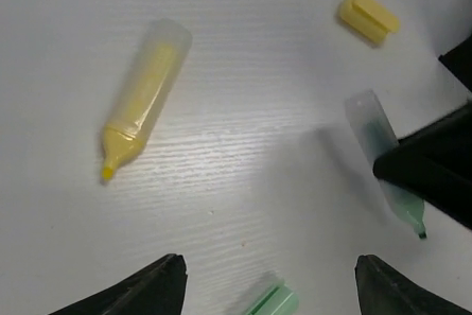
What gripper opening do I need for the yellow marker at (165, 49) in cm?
Maybe 2.3 centimeters.
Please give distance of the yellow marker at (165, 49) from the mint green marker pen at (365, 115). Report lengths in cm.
The distance is about 13.1 centimeters.
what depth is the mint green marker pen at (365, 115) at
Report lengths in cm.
About 27.5 centimeters from the camera.
